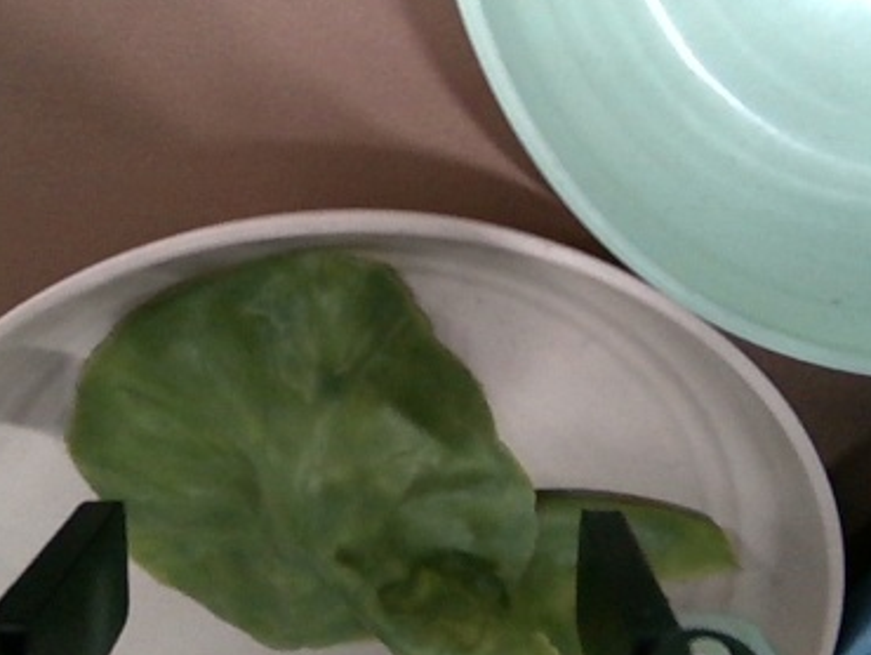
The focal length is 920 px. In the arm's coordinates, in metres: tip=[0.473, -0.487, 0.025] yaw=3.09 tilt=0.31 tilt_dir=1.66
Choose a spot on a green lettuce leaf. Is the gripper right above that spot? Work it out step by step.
Green lettuce leaf: pixel (321, 470)
Going straight down, the gripper lands at: (353, 543)
Gap right in the image: about -0.006 m
Gap up in the image: about 0.014 m
Image right, in the arm's axes = (cos(yaw), sin(yaw)) = (cos(3.09), sin(3.09)) = (-0.999, 0.052)
Image up, in the arm's axes = (-sin(yaw), cos(yaw)) = (-0.052, -0.999)
Move = gap right * image right + gap up * image up = -0.006 * (-0.999, 0.052) + 0.014 * (-0.052, -0.999) = (0.005, -0.014) m
New position = tip + move = (0.473, -0.487) + (0.005, -0.014) = (0.478, -0.501) m
Length of the move = sqrt(0.005^2 + (-0.014)^2) = 0.015 m
Lined up (within 0.02 m)? 0.015 < 0.02, so yes
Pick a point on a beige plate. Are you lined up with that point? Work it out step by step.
Beige plate: pixel (683, 399)
Going straight down, the gripper lands at: (353, 543)
Gap right in the image: about 0.067 m
Gap up in the image: about 0.015 m
Image right, in the arm's axes = (cos(yaw), sin(yaw)) = (cos(3.09), sin(3.09)) = (-0.999, 0.052)
Image up, in the arm's axes = (-sin(yaw), cos(yaw)) = (-0.052, -0.999)
Move = gap right * image right + gap up * image up = 0.067 * (-0.999, 0.052) + 0.015 * (-0.052, -0.999) = (-0.068, -0.012) m
New position = tip + move = (0.473, -0.487) + (-0.068, -0.012) = (0.405, -0.499) m
Length of the move = sqrt((-0.068)^2 + (-0.012)^2) = 0.069 m
Lined up (within 0.02 m)? 0.069 >= 0.02, so no
